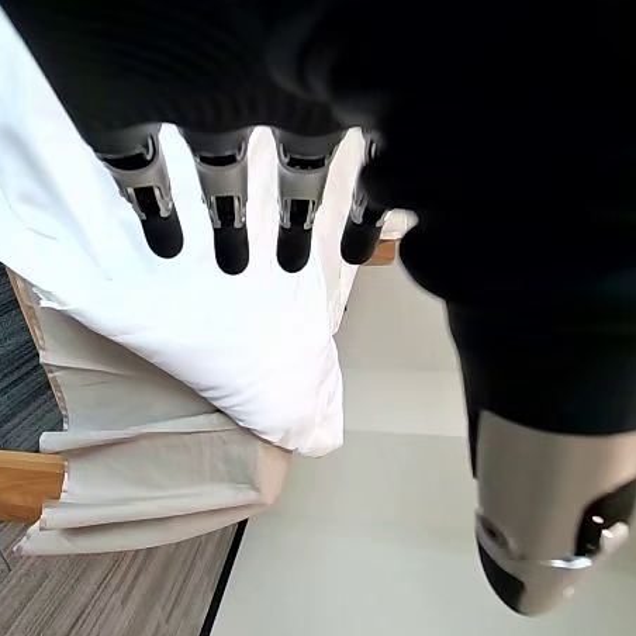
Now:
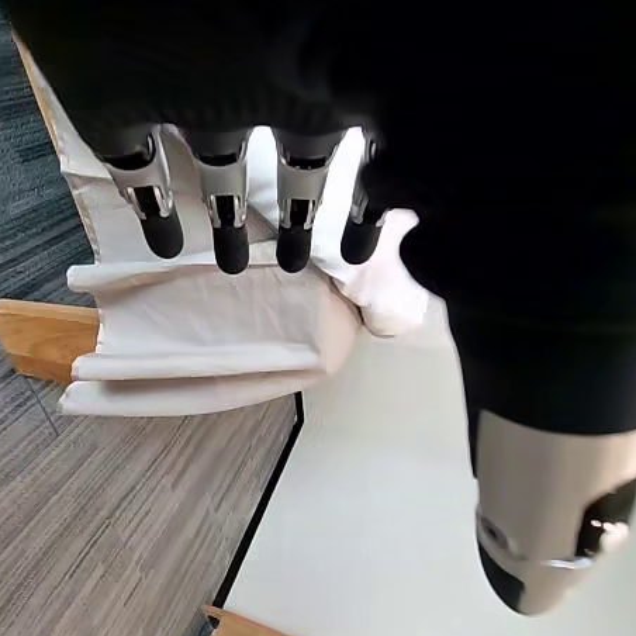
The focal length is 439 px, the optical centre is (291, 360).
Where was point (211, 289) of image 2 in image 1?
[168, 447]
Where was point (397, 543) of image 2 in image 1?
[347, 633]
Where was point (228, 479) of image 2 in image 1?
[177, 584]
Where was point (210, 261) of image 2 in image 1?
[169, 427]
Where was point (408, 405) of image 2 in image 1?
[348, 488]
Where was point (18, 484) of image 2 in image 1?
out of view
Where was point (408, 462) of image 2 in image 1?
[352, 546]
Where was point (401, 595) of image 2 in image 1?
out of view
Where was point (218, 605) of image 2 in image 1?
out of view
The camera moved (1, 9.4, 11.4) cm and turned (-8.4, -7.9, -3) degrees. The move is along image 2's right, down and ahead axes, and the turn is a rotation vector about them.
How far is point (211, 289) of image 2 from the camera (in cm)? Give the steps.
Same point in image 1: (168, 447)
Lens distortion: small
With the camera's turn undone = (168, 447) rotated by (8.4, 7.9, 3) degrees = (230, 375)
Parallax in y = 375 - 289 = 86 px
Pixels from centre = 375 - 360 = 15 px
Depth = (focal length * move down - pixels from centre * move ahead) / parallax = (439 * 9.4 - 15 * 11.4) / 86 = (4126.6 - 171) / 86 = 3955.6 / 86 = 46.0 cm
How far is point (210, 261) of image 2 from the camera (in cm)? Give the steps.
Same point in image 1: (169, 427)
Lens distortion: small
With the camera's turn undone = (169, 427) rotated by (8.4, 7.9, 3) degrees = (232, 356)
Parallax in y = 356 - 261 = 95 px
Pixels from centre = 356 - 360 = -4 px
Depth = (focal length * move down - pixels from centre * move ahead) / parallax = (439 * 9.4 - (-4) * 11.4) / 95 = (4126.6 - (-45.6)) / 95 = 4172.2 / 95 = 43.9 cm
